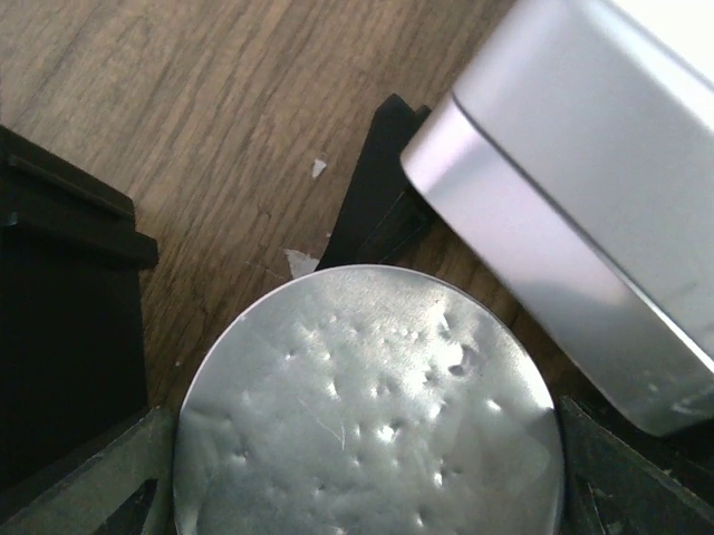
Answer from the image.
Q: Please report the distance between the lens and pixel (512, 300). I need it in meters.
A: 0.160 m
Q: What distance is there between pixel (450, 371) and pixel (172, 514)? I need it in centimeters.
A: 6.4 cm
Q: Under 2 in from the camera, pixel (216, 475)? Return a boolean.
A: False
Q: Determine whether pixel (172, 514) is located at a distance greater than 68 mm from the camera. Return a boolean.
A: True
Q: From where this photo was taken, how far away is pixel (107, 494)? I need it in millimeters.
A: 67 mm
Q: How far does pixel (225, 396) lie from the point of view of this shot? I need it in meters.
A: 0.094 m
